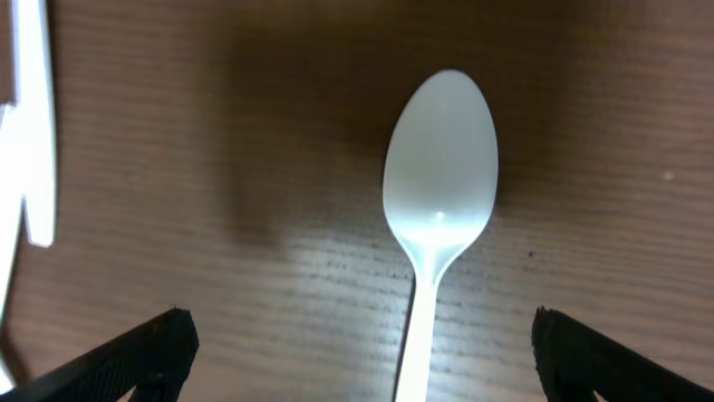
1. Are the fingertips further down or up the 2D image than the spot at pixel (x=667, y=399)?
Up.
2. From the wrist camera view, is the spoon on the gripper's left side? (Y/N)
N.
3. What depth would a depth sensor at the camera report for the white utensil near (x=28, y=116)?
Around 12.5 cm.
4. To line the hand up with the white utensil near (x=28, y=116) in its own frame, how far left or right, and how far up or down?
11.5 cm left, 4.4 cm up.
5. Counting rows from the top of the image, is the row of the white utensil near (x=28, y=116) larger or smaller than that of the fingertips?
Smaller.
